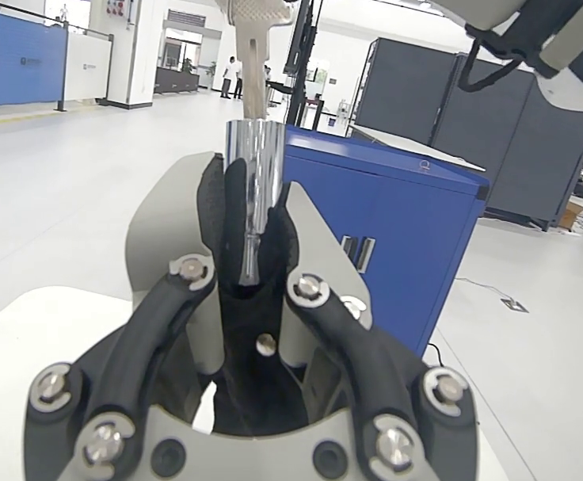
Estimate the camera's range to the spot at (569,443). No need to be exact. -> Approximately 1.5 m.
Can you estimate how far the spot at (57,53) is from the spot at (323,398)? No need to be exact. -> roughly 5.4 m
Give me the range from the camera to the spot at (543,112). No need to be exact. -> 4.0 m, roughly.
Could you work out the distance between the spot at (388,114) and the spot at (253,288)? No need to be exact. -> Around 4.2 m.
Give the depth of the spot at (57,53) relative to the camera. No need to be exact. -> Around 4.0 m.
What's the z-distance of the spot at (388,114) from the camera? No need to be exact. -> Depth: 4.0 m.
the spot at (581,26) further than 0.3 m from cam -> No.
